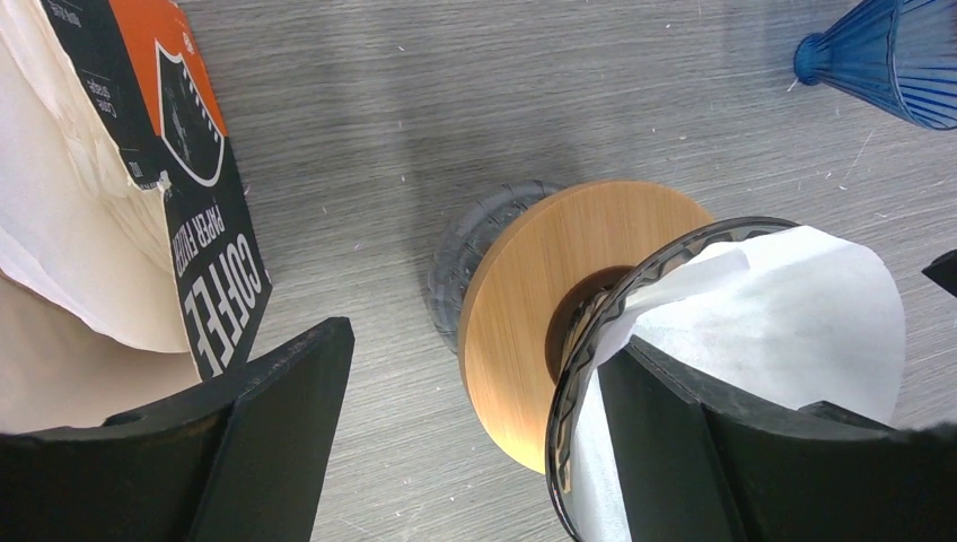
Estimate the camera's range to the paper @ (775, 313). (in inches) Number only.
5.8
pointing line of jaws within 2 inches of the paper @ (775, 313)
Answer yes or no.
No.
